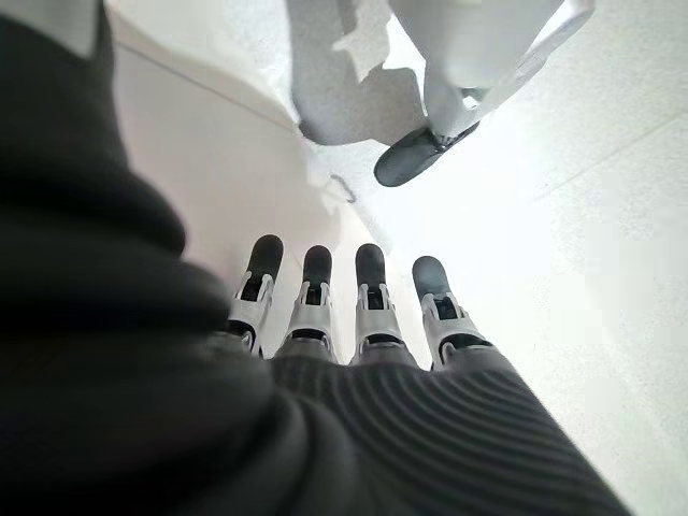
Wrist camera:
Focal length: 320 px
> what depth is the point at [469, 70] at
I need it in inches. Tell me briefly.
Approximately 8.7 in.
> what depth is the point at [660, 145] at
I need it in inches. Tell me briefly.
Approximately 17.3 in.
> what depth is the point at [581, 372] at
I need it in inches. Tell me briefly.
Approximately 20.8 in.
> what depth is the point at [391, 104] at
I need it in inches. Tell me briefly.
Approximately 19.7 in.
> what depth is the point at [576, 324] at
I need it in inches. Tell me briefly.
Approximately 20.3 in.
> what depth is the point at [418, 159] at
I need it in inches. Tell me briefly.
Approximately 18.9 in.
> Depth reading at the point at [360, 43]? I need it in inches. Tell me briefly.
About 19.5 in.
> So how far is the point at [660, 145] from the point at [391, 104]? I need it in inches. Tell me briefly.
approx 15.2 in
